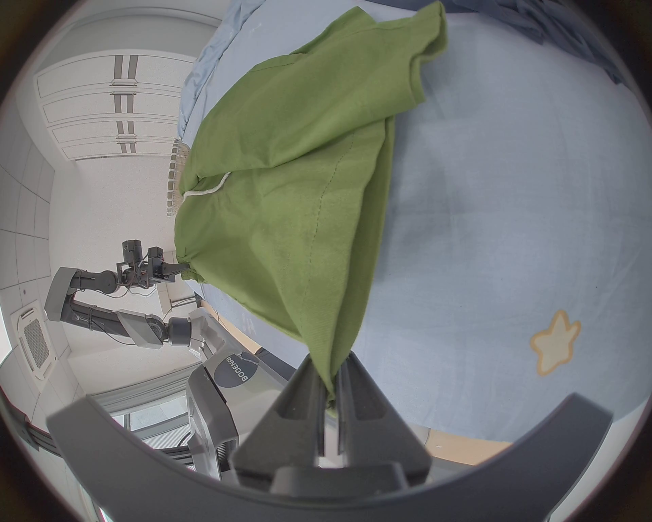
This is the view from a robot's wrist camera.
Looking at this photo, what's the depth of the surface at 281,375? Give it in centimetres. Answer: Estimated at 23.3 cm.
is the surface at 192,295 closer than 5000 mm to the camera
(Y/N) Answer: Y
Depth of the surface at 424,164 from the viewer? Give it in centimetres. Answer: That's 8.3 cm.
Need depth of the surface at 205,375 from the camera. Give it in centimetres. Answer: Estimated at 21.9 cm.
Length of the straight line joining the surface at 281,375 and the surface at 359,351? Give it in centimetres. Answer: Estimated: 17.0 cm.
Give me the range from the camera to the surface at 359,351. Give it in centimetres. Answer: 13.0 cm.
